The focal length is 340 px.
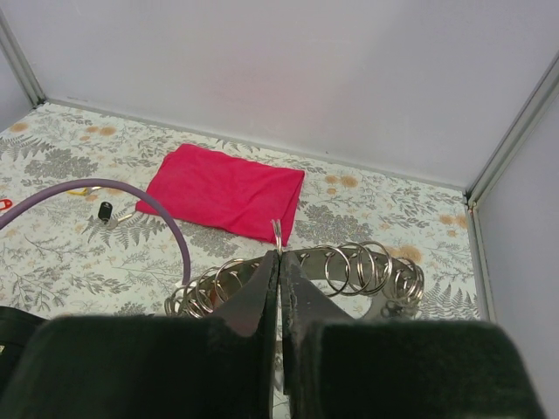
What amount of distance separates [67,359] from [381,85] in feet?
2.470

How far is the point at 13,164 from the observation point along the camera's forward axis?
29.45 inches

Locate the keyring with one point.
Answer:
[358, 265]

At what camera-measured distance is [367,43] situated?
646 millimetres

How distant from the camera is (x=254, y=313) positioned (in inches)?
3.11

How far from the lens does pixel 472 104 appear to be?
0.676 meters

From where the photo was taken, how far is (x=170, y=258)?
1.998ft

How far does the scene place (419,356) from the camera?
0.104 feet

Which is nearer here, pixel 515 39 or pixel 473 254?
pixel 515 39

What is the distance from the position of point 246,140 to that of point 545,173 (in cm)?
62.1

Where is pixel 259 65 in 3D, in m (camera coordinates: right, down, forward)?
(-0.049, -0.317, 0.732)

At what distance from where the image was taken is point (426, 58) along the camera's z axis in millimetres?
638

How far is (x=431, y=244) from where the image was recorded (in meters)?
0.673

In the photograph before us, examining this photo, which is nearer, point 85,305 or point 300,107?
point 85,305

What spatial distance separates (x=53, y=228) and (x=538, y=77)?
3.075 ft

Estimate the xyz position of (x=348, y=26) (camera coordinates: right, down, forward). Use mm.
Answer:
(124, -349, 634)

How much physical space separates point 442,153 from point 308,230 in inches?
14.49

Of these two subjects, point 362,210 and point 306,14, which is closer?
point 306,14
